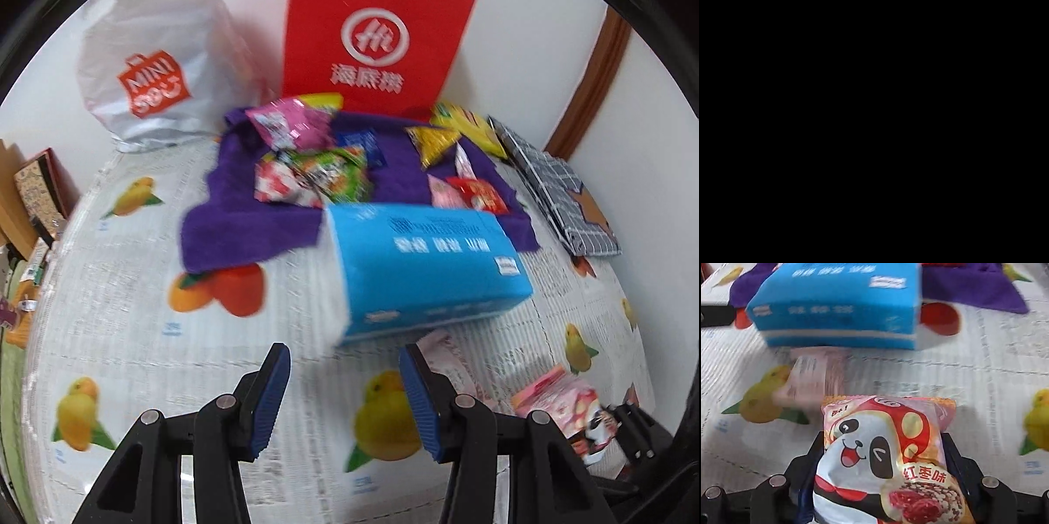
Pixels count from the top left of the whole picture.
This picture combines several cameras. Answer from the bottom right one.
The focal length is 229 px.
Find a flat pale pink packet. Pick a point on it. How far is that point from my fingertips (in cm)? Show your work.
Where the fingertips would meet: pixel (886, 442), depth ~ 12.9 cm
Flat pale pink packet: pixel (809, 379), depth ~ 17.0 cm
Forward = object depth - fingertip depth = 17.0 - 12.9 = 4.1 cm
Right of the fingertips ~ -5.9 cm
Down from the fingertips ~ -3.6 cm
Straight-line distance = sqrt(forward**2 + right**2 + down**2) = sqrt(4.1**2 + (-5.9)**2 + (-3.6)**2) = 8.0 cm
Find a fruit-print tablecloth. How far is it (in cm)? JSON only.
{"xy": [1008, 368], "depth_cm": 18.6}
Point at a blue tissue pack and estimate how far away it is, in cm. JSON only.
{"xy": [842, 300], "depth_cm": 16.4}
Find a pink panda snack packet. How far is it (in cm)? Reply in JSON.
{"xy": [887, 461], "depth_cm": 7.4}
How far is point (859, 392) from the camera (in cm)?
18.2
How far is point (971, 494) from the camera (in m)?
0.07
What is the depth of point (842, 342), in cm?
20.3
